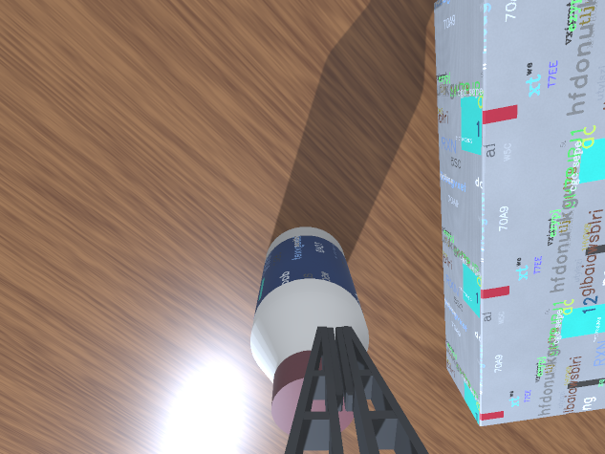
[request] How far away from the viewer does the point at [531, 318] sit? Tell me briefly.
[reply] Roughly 181 mm.
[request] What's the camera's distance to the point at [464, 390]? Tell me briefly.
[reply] Estimated at 227 mm.
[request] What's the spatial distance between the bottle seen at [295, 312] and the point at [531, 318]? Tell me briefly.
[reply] Around 137 mm, point to point.
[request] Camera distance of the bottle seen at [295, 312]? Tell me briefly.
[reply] 135 mm.
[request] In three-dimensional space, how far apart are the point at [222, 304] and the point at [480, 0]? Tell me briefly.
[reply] approx 217 mm
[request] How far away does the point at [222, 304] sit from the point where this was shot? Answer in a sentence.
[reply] The camera is 233 mm from the point at [222, 304].
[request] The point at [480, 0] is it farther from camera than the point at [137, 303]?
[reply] No.
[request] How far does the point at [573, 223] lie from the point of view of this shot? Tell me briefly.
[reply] 162 mm.
